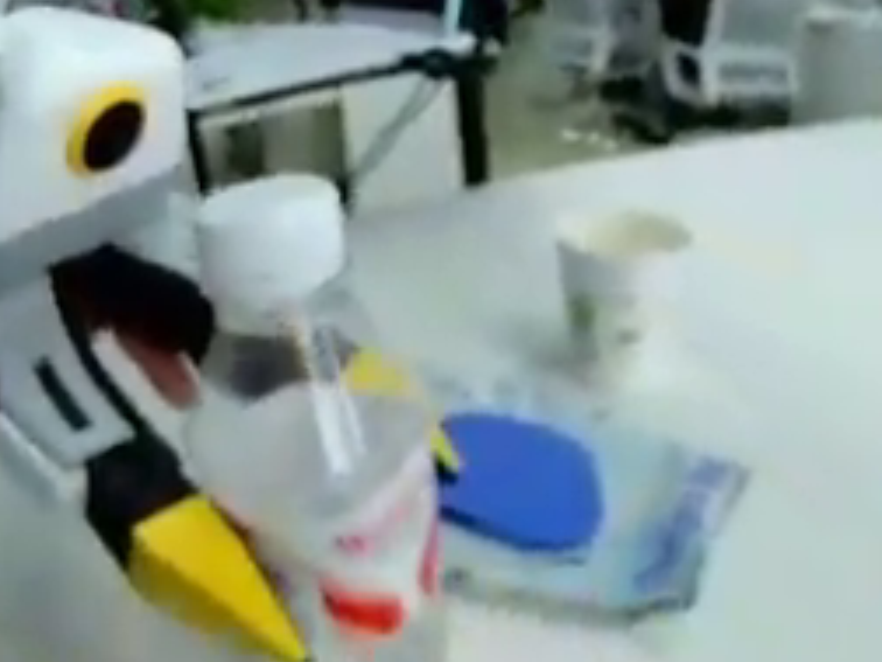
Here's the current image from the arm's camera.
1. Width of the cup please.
around 2.0 inches
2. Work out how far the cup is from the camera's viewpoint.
around 14.4 inches
